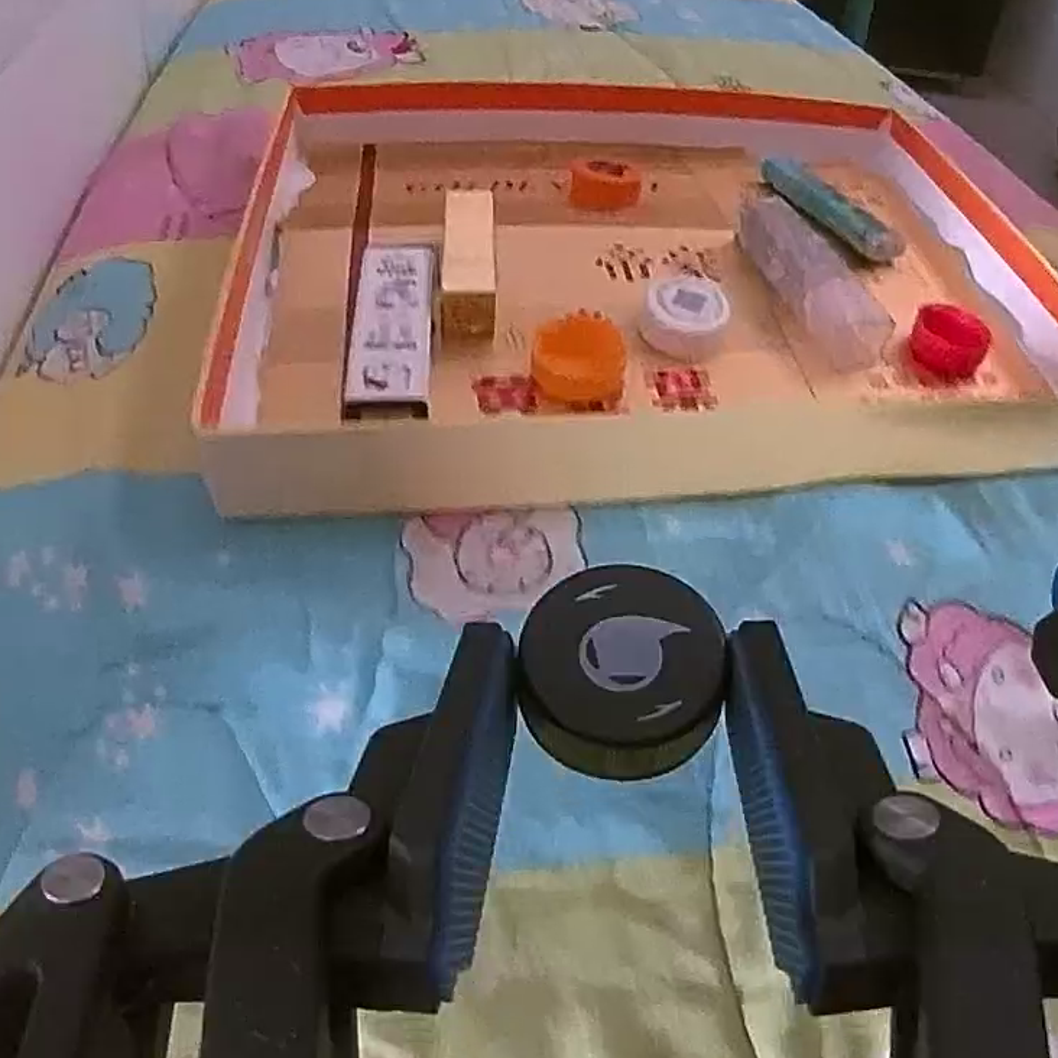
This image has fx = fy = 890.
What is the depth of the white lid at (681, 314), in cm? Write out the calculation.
True span ≈ 3.0 cm
Edges: (642, 305), (729, 325)
Span in pixels = sqrt((729 - 642)^2 + (325 - 305)^2) = 89 px
Distance = focal length * true span / span in pixels = 890 * 3.0 / 89 = 30.0 cm
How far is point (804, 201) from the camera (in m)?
0.382
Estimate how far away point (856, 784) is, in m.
0.085
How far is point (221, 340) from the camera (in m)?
0.232
